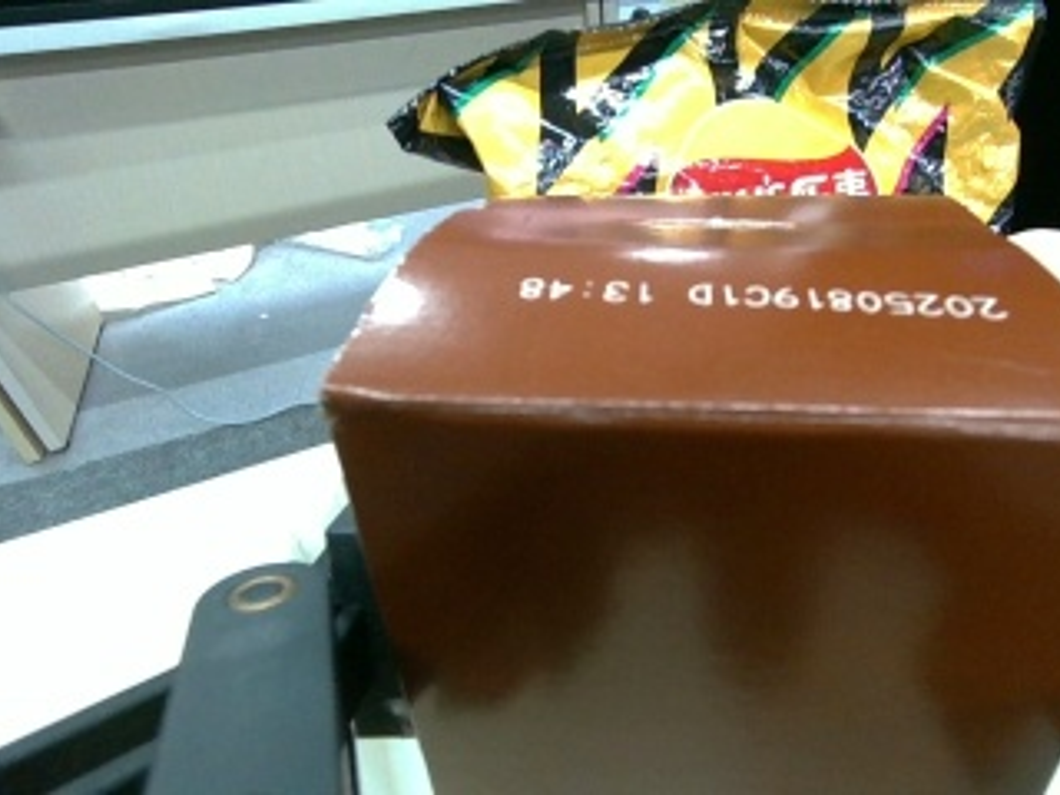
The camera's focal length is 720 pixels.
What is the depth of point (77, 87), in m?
1.08
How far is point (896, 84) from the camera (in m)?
0.19
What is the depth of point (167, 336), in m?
1.65
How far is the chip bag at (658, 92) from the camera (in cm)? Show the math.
True size ≈ 14.4 cm
Endpoints: (438, 79), (1007, 113)
Size in the image = √((1007 − 438)² + (113 − 79)²) = 570 px
Depth = focal length × true size ÷ size in the image = 720 × 14.4 ÷ 570 = 18.2 cm
